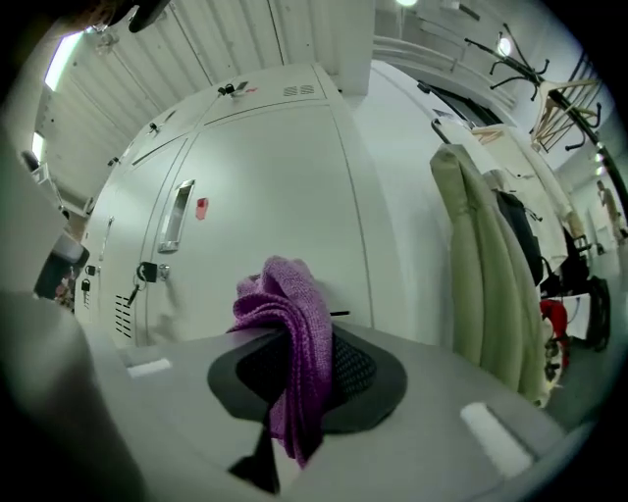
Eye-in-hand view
**Question:** Which is the more faraway one, the spot at (x=255, y=318) or the spot at (x=415, y=169)?
**Answer:** the spot at (x=415, y=169)

**Question:** If I'm looking through this camera, how far away is the spot at (x=287, y=320)?
**Answer:** 3.4 inches

**Question:** How far is it from the spot at (x=181, y=205) over to the spot at (x=242, y=238)?
**Answer:** 4.8 inches

**Question:** How far is the spot at (x=255, y=318) to the spot at (x=287, y=320)?
**Answer:** 0.9 inches

**Question:** Could you estimate how far the spot at (x=219, y=136) is from the camera?
**Answer:** 7.9 inches

